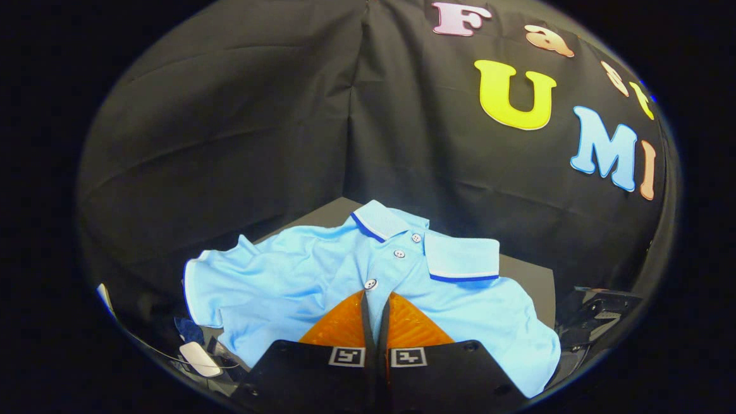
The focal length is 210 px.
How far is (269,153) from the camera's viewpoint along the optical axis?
0.598 meters

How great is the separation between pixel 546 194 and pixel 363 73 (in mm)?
882

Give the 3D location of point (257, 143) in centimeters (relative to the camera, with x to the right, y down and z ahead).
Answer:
(-34.9, -22.9, 55.4)

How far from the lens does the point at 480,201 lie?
0.715 m

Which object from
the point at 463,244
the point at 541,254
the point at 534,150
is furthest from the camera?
the point at 541,254

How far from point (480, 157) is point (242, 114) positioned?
2.676 ft

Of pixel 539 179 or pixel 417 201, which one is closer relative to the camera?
pixel 539 179

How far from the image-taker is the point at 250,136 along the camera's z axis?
1.733 feet

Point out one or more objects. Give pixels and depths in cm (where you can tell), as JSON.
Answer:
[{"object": "lowest button", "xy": [370, 284]}, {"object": "table", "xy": [527, 278], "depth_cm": 20.3}, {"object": "shirt", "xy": [324, 278]}]

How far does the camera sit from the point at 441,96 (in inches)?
25.20

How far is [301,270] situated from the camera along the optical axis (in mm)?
190

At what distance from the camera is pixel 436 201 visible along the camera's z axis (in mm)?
815

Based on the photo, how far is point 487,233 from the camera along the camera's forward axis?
2.406ft

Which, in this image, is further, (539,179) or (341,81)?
(341,81)

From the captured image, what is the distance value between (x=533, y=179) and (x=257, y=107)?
965 millimetres

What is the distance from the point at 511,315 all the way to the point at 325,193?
0.782 meters

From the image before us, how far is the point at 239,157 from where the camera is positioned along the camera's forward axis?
532 millimetres

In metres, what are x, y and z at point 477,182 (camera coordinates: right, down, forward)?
(0.409, -0.109, 0.700)
